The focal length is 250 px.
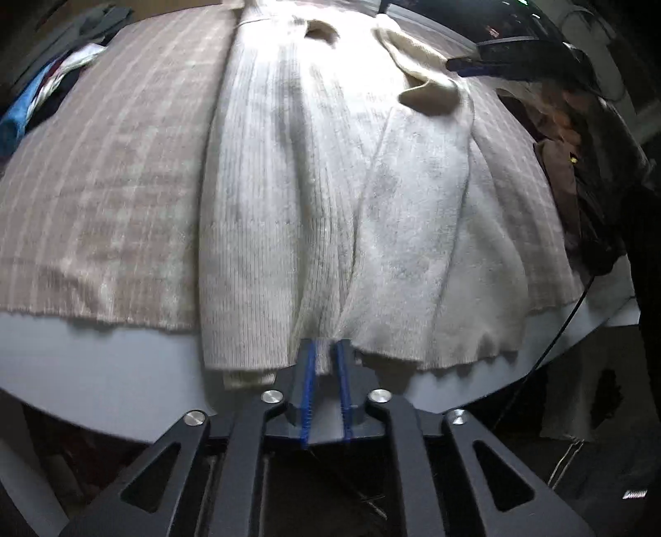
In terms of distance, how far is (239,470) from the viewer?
0.163 ft

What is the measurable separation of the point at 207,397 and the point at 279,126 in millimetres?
226

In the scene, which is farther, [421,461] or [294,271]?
[294,271]

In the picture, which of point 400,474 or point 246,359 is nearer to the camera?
point 400,474

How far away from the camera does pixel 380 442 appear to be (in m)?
0.07

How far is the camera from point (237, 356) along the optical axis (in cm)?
13.8

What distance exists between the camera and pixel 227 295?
147 mm

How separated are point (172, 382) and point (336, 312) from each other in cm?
12.3

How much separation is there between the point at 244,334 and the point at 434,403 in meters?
0.16

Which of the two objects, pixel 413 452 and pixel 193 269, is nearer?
pixel 413 452

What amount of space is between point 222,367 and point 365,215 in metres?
0.14

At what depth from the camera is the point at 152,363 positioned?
0.14 m

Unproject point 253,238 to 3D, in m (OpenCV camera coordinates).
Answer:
(-0.048, -0.025, 0.161)

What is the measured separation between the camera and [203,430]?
2.46 inches

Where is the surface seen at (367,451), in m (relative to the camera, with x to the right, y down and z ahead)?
(0.013, 0.057, 0.069)

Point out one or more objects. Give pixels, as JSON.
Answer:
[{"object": "tabletop", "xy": [103, 371]}]

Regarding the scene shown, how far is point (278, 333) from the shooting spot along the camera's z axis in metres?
0.15

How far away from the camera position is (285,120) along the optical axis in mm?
199
